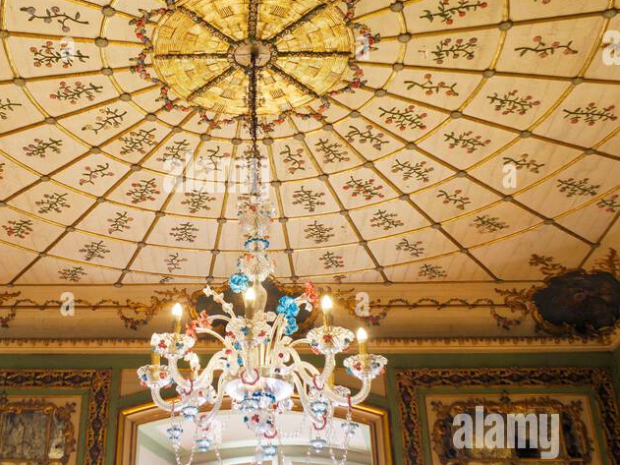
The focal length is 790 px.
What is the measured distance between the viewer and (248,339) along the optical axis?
564 cm

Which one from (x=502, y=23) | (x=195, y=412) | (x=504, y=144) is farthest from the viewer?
(x=504, y=144)

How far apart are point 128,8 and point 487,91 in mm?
3147

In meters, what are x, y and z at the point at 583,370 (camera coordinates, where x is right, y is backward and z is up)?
(3.36, -10.36, -1.71)

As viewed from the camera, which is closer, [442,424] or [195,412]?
[195,412]

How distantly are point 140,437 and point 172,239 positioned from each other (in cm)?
302

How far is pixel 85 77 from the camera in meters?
6.55

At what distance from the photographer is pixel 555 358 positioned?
10435 millimetres

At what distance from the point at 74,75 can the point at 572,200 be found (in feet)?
17.1

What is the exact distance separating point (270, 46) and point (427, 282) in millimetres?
4583

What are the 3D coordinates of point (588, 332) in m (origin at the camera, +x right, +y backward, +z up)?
(3.43, -10.41, -1.25)

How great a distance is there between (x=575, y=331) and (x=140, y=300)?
5483 mm

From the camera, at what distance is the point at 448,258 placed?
960 centimetres

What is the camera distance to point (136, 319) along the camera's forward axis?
10067 millimetres

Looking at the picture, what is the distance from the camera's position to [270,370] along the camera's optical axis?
222 inches

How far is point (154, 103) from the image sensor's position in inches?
272

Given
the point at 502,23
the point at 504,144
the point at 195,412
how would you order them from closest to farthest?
the point at 195,412
the point at 502,23
the point at 504,144

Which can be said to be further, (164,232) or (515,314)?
(515,314)

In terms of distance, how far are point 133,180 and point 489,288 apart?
478cm

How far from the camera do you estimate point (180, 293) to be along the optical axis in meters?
9.99

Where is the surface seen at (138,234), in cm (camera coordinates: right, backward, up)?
(-195, -881, -2)

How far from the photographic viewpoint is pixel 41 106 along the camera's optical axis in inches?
267
